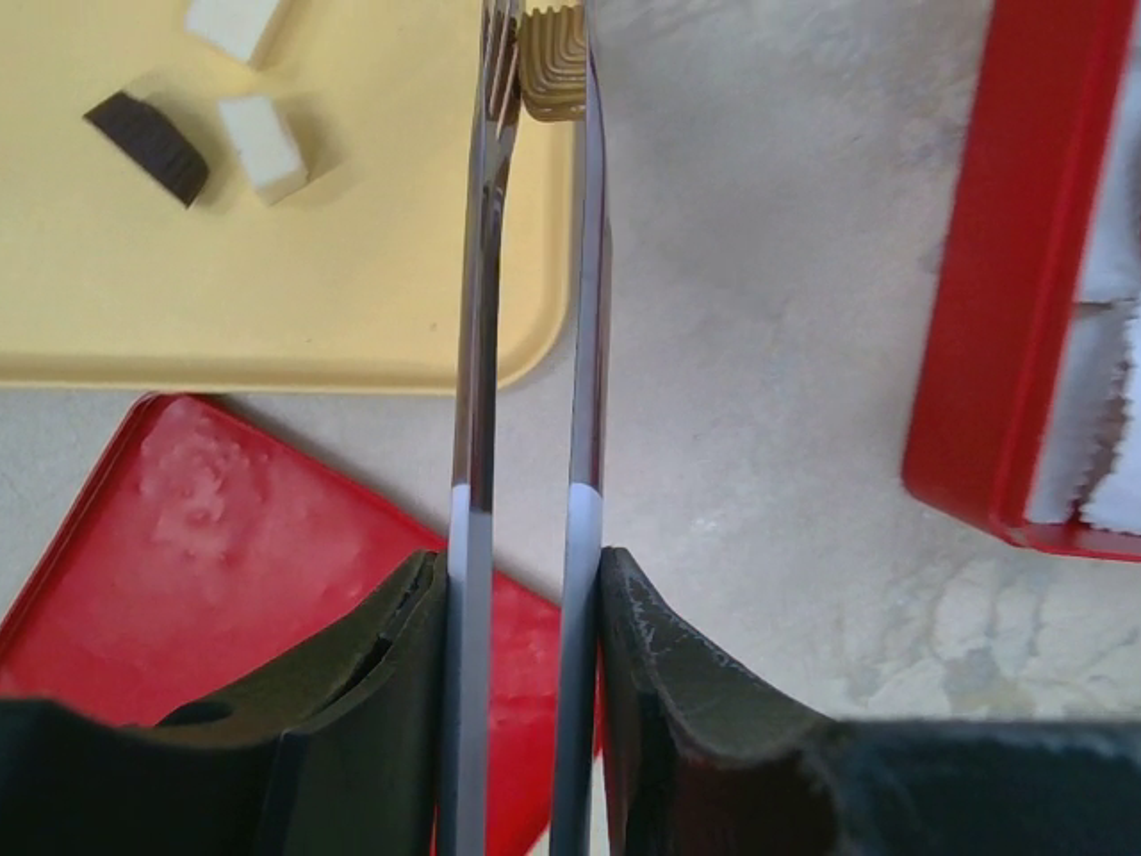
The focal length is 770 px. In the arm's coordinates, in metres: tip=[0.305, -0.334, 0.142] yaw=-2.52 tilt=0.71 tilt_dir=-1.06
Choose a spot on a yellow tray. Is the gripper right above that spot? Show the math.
Yellow tray: at (36, 275)
Going straight down, the gripper lands at: (508, 462)
Gap right in the image ~ -0.151 m
Gap up in the image ~ 0.064 m
Image right, in the arm's axes = (cos(yaw), sin(yaw)) = (cos(-2.52), sin(-2.52)) = (-0.813, -0.582)
Image up, in the arm's axes = (-sin(yaw), cos(yaw)) = (0.582, -0.813)
Move = gap right * image right + gap up * image up = -0.151 * (-0.813, -0.582) + 0.064 * (0.582, -0.813) = (0.160, 0.036) m
New position = tip + move = (0.305, -0.334) + (0.160, 0.036) = (0.465, -0.298) m
Distance to move = sqrt(0.160**2 + 0.036**2) = 0.164 m
Lined up (within 0.02 m)? 0.164 >= 0.02, so no
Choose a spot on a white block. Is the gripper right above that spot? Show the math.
White block: at (262, 138)
Going straight down, the gripper lands at: (508, 462)
Gap right in the image ~ -0.071 m
Gap up in the image ~ 0.101 m
Image right, in the arm's axes = (cos(yaw), sin(yaw)) = (cos(-2.52), sin(-2.52)) = (-0.813, -0.582)
Image up, in the arm's axes = (-sin(yaw), cos(yaw)) = (0.582, -0.813)
Move = gap right * image right + gap up * image up = -0.071 * (-0.813, -0.582) + 0.101 * (0.582, -0.813) = (0.117, -0.041) m
New position = tip + move = (0.305, -0.334) + (0.117, -0.041) = (0.422, -0.375) m
Distance to move = sqrt(0.117**2 + (-0.041)**2) = 0.124 m
Lined up (within 0.02 m)? 0.124 >= 0.02, so no
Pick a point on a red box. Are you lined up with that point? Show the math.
Red box: at (1056, 45)
Going straight down, the gripper lands at: (508, 462)
Gap right in the image ~ 0.164 m
Gap up in the image ~ 0.131 m
Image right, in the arm's axes = (cos(yaw), sin(yaw)) = (cos(-2.52), sin(-2.52)) = (-0.813, -0.582)
Image up, in the arm's axes = (-sin(yaw), cos(yaw)) = (0.582, -0.813)
Move = gap right * image right + gap up * image up = 0.164 * (-0.813, -0.582) + 0.131 * (0.582, -0.813) = (-0.057, -0.202) m
New position = tip + move = (0.305, -0.334) + (-0.057, -0.202) = (0.248, -0.536) m
Distance to move = sqrt((-0.057)**2 + (-0.202)**2) = 0.210 m
Lined up (within 0.02 m)? 0.210 >= 0.02, so no
